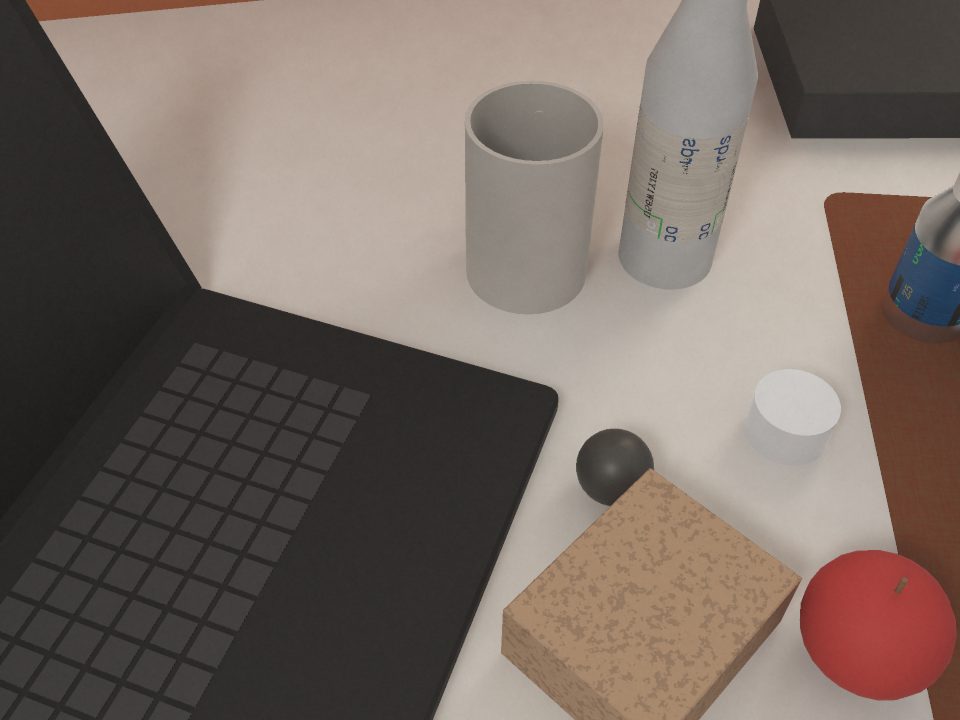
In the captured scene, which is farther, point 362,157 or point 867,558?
point 362,157

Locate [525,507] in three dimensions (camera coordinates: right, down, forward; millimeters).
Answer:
(24, 77, 525)

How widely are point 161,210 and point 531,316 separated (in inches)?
10.36

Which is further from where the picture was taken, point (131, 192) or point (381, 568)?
point (131, 192)

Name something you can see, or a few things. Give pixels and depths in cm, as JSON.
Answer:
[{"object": "laptop", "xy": [218, 463], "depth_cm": 52.8}, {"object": "ball", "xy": [612, 464], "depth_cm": 49.8}]

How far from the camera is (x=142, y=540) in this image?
0.497m

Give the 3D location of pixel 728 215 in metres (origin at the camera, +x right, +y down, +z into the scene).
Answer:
(0.166, -0.097, 0.675)

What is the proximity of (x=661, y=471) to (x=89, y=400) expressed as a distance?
0.309m

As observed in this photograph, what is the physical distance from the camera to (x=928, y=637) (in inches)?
16.53

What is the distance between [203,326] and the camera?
591 millimetres

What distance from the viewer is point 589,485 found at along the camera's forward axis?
0.506 metres

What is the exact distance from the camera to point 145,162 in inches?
27.93

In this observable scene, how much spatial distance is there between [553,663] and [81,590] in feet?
0.743

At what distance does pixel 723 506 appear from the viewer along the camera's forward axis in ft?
1.726

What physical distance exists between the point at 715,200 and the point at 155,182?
0.378 meters

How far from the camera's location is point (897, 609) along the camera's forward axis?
1.387ft

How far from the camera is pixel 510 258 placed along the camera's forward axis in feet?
1.910

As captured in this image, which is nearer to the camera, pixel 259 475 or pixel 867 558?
pixel 867 558
